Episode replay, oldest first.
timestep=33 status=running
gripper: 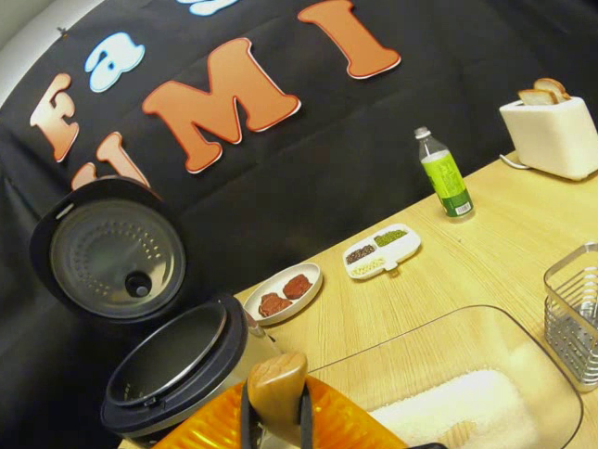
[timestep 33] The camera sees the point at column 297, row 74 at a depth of 70.1 centimeters.
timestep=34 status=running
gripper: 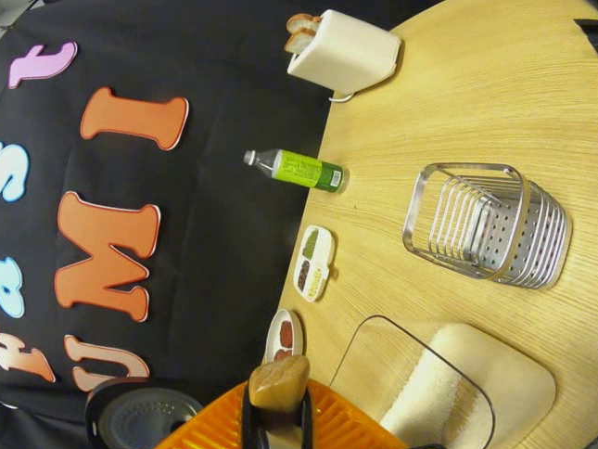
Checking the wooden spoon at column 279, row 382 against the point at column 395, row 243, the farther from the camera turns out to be the point at column 395, row 243.
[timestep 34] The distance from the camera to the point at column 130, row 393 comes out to 32.0 centimeters.
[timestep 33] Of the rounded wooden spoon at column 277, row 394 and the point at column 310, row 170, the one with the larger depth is the point at column 310, row 170.
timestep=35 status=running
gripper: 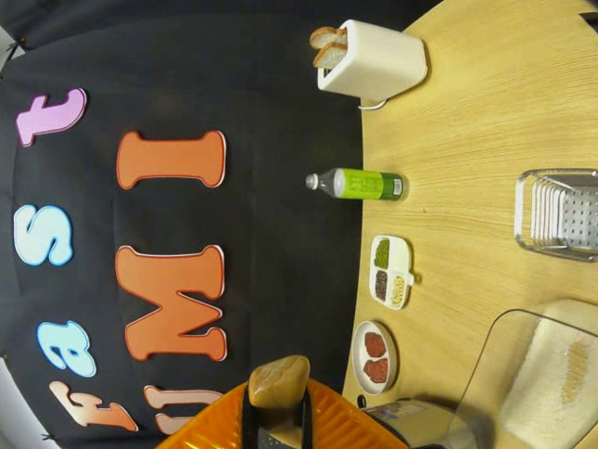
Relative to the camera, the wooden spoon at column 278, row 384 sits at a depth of 9.7 centimeters.
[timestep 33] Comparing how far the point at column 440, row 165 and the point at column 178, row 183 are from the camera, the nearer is the point at column 440, row 165.
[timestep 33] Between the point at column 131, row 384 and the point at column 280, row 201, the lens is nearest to the point at column 131, row 384.
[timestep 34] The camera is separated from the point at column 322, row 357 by 53.7 centimeters.
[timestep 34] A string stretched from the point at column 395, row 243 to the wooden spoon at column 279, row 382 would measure 35.7 centimeters.
